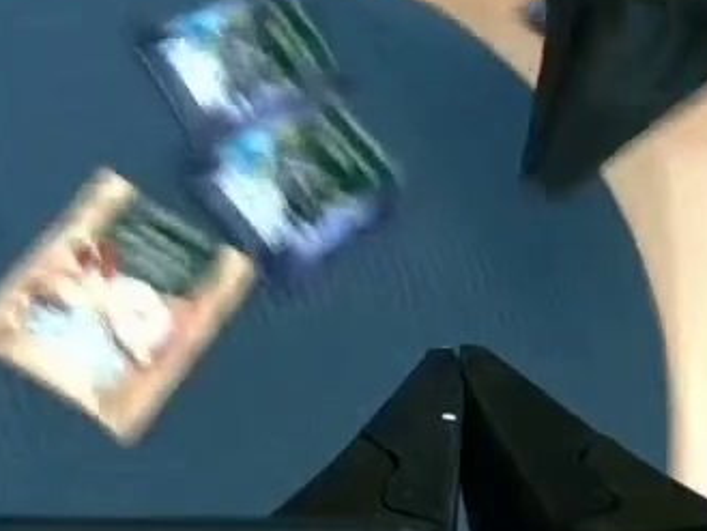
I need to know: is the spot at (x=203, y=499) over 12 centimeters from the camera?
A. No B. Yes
B.
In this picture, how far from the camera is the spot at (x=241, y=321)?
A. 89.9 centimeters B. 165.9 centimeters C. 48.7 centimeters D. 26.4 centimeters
D.
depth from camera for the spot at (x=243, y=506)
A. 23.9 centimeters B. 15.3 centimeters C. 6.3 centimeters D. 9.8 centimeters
A.
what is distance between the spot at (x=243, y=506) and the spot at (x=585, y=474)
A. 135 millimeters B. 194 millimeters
B.
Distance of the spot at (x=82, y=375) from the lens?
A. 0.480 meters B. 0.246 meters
B.
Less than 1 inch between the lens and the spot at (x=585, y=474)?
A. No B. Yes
A.
